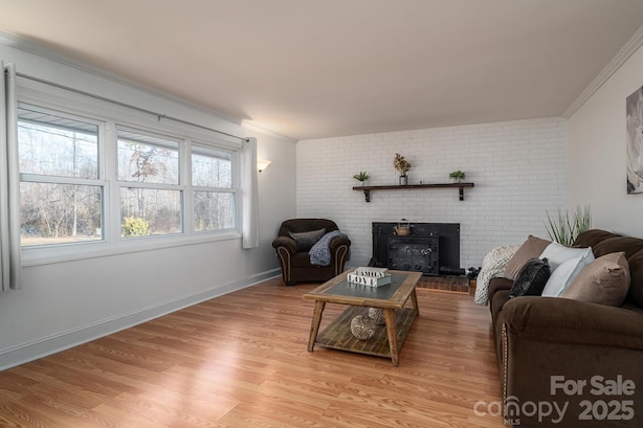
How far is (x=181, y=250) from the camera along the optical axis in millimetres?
3895

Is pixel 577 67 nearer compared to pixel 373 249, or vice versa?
pixel 577 67

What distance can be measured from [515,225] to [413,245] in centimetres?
151

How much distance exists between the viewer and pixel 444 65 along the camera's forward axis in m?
2.95

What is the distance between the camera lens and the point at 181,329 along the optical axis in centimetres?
322

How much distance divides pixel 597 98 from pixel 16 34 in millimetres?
5120

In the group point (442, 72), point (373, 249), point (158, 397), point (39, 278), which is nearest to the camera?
point (158, 397)

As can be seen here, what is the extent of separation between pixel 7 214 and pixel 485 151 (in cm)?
551

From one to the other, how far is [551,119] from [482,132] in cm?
89

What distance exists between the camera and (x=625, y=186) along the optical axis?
109 inches

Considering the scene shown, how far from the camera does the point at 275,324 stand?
10.8ft

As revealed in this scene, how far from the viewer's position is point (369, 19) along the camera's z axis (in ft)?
7.25

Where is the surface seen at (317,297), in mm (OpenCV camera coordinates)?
(-27, 656, 2626)

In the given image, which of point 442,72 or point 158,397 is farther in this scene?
point 442,72

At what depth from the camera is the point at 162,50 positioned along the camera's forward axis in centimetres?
265

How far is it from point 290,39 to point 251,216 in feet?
9.13

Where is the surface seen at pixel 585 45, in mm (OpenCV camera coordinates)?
(2071, -1320, 2613)

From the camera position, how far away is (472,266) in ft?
16.9

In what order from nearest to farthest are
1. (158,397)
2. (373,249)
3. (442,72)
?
(158,397) → (442,72) → (373,249)

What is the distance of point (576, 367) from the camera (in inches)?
60.7

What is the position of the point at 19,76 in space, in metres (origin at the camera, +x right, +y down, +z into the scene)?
(-2.24, -1.02, 2.50)

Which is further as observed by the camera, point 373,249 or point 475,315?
point 373,249

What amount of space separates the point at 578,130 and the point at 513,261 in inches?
89.3
